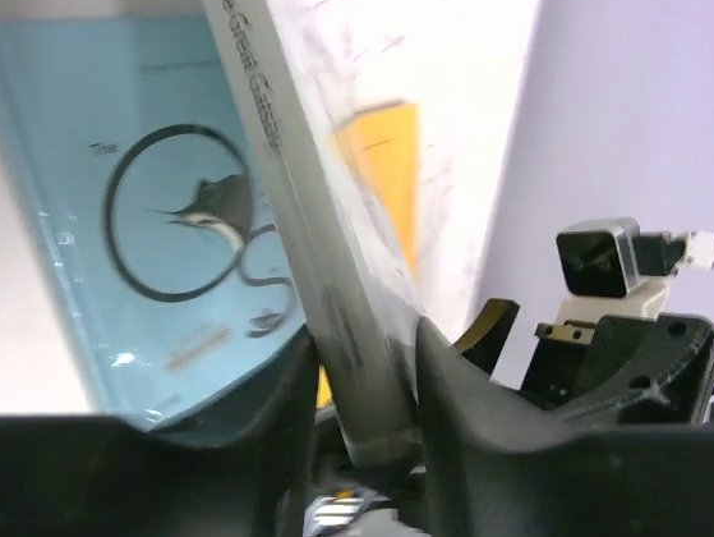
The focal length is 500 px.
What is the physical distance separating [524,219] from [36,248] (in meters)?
0.596

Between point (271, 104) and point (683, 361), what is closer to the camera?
point (271, 104)

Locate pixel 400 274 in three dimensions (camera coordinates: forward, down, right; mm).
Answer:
(160, 2, 14)

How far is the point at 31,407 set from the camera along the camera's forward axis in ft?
0.737

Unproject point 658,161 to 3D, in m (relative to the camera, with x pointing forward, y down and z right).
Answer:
(0.591, -0.130, 0.366)

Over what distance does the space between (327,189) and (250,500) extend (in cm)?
7.7

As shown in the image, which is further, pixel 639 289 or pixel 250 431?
pixel 639 289

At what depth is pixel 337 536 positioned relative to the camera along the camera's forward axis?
0.485 meters

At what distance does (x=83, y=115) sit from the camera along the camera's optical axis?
0.669 feet

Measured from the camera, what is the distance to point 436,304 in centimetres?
56.2

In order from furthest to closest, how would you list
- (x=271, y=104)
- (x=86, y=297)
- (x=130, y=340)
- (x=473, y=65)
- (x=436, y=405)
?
(x=473, y=65) → (x=130, y=340) → (x=86, y=297) → (x=271, y=104) → (x=436, y=405)

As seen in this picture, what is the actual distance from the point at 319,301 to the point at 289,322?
0.693 ft

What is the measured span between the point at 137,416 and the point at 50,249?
0.321 ft

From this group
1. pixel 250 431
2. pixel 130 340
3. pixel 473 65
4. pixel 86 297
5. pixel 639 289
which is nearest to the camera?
pixel 250 431

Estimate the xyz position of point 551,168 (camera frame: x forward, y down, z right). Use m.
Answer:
(0.658, -0.134, 0.259)

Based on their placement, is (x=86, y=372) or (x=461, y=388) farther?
(x=86, y=372)

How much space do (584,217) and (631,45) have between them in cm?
21.9

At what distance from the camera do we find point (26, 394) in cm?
22.1

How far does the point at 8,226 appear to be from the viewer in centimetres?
20.1

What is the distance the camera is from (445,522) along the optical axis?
94 millimetres

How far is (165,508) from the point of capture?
1.99 inches

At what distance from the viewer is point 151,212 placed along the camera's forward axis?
0.237 m

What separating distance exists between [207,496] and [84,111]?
0.198m
